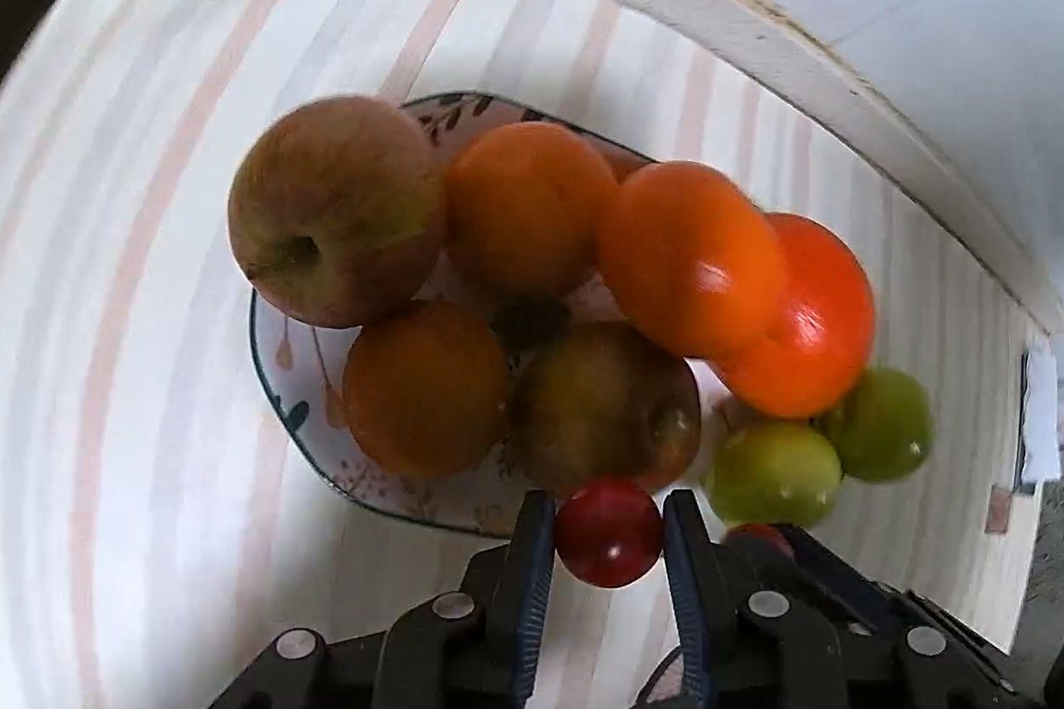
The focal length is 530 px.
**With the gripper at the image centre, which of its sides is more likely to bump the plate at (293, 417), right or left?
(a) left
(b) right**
(a) left

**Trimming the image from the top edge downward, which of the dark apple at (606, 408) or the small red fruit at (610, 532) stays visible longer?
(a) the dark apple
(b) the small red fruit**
(b) the small red fruit

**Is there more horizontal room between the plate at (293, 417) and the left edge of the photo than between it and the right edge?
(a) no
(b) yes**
(a) no

